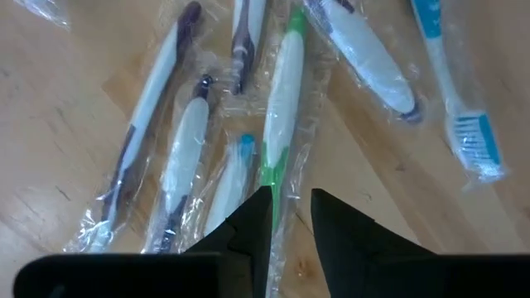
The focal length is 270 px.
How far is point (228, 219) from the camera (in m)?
0.076
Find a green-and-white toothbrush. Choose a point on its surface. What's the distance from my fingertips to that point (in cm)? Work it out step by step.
Where the fingertips would meet: pixel (292, 198), depth ≈ 11.0 cm
Green-and-white toothbrush: pixel (281, 108), depth ≈ 12.1 cm
Ahead = object depth - fingertip depth = 12.1 - 11.0 = 1.1 cm
Right of the fingertips ≈ -0.4 cm
Down from the fingertips ≈ -3.9 cm
Straight-line distance = sqrt(ahead^2 + right^2 + down^2) = sqrt(1.1^2 + (-0.4)^2 + (-3.9)^2) = 4.1 cm
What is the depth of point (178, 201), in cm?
13.6
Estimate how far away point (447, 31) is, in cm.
11.7
